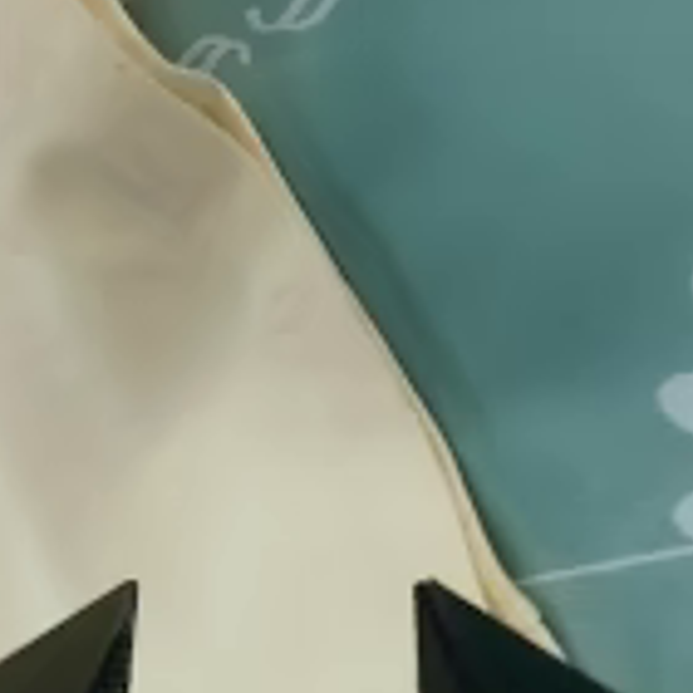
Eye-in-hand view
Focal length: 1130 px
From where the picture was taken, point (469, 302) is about 21.2 cm away.
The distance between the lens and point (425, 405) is 22.4 cm.
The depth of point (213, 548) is 25.2 cm.
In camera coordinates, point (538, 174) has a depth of 19.9 cm.
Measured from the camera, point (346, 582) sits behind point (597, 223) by 4.1 cm.
